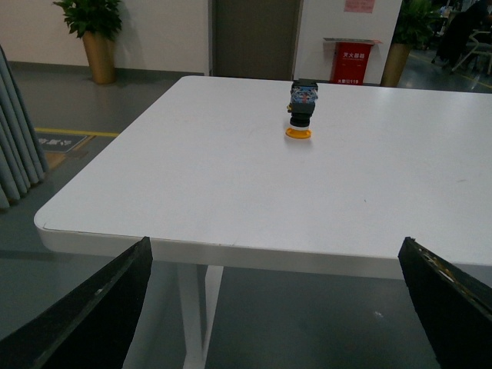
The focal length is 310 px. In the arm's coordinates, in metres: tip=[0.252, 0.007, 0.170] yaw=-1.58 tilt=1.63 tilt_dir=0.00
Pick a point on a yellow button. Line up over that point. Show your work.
Yellow button: at (301, 110)
Going straight down, the gripper lands: below the picture
Gap right in the picture ≈ 0.074 m
Gap up in the picture ≈ 0.372 m
Picture right, in the arm's axes = (cos(yaw), sin(yaw)) = (cos(-1.58), sin(-1.58)) = (-0.009, -1.000)
Picture up, in the arm's axes = (-sin(yaw), cos(yaw)) = (1.000, -0.009)
Move = gap right × picture right + gap up × picture up = 0.074 × (-0.009, -1.000) + 0.372 × (1.000, -0.009) = (0.371, -0.077) m
Goal = tip + move = (0.252, 0.007) + (0.371, -0.077) = (0.623, -0.070) m
Length of the move = √(0.371² + (-0.077)²) = 0.379 m
Lined up before moving (within 0.02 m)? 0.379 ≥ 0.02, so no
